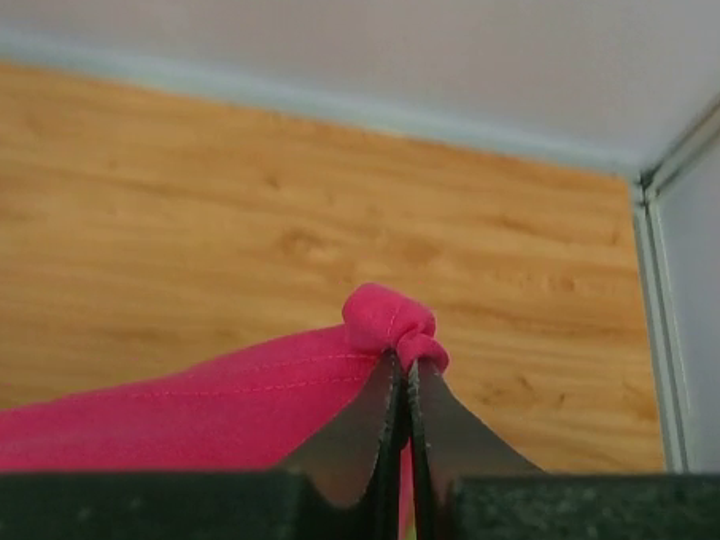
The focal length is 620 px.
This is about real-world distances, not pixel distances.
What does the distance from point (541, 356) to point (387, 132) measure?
28.9 centimetres

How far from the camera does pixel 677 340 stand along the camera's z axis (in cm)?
65.5

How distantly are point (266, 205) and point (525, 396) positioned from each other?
0.306 m

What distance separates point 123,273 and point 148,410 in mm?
439

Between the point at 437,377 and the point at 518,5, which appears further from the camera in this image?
the point at 518,5

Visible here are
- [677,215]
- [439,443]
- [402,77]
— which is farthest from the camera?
[677,215]

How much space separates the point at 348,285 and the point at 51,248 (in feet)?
0.853

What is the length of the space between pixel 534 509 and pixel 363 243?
0.577 meters

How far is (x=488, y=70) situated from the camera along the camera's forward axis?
62.5cm

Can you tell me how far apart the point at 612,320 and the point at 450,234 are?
0.621ft

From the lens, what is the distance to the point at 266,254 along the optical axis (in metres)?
0.584

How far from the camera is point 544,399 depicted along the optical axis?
0.563 metres

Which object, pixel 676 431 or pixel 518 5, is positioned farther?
pixel 676 431

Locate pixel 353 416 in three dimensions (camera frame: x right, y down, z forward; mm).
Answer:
(-1, 24, 99)

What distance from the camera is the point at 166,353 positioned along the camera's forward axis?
1.734 ft

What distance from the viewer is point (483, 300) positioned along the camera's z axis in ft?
1.968

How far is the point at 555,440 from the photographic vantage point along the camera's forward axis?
547 mm

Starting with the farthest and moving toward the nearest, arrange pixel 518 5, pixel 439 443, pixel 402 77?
pixel 402 77 → pixel 518 5 → pixel 439 443

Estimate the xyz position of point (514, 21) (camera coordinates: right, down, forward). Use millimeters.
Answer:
(144, -232, 567)

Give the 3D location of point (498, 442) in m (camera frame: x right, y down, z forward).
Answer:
(0.020, 0.025, 0.087)

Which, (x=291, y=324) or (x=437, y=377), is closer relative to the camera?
(x=437, y=377)

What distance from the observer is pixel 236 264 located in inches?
22.63

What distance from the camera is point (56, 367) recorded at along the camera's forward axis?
0.509 metres
